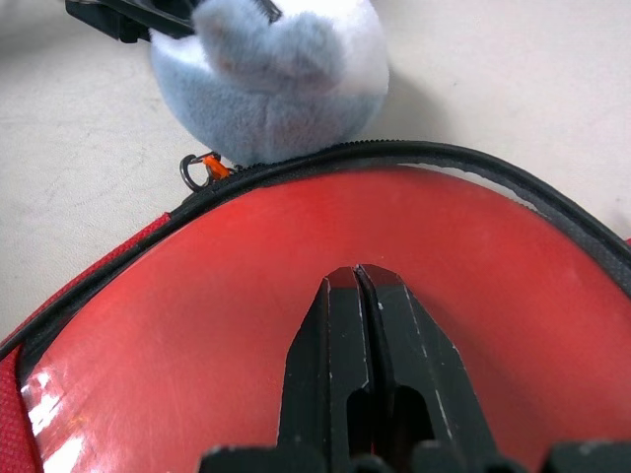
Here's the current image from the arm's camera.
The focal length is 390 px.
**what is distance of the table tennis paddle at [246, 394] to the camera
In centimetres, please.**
The depth is 9.3 centimetres.

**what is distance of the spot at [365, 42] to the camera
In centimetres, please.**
The depth is 10.4 centimetres.

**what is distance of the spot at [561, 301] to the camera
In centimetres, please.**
The depth is 10.1 centimetres.

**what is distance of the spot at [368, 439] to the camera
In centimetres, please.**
The depth is 6.6 centimetres.

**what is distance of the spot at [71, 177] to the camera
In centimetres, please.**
The depth is 15.1 centimetres.

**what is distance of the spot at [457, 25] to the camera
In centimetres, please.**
The depth is 18.6 centimetres.

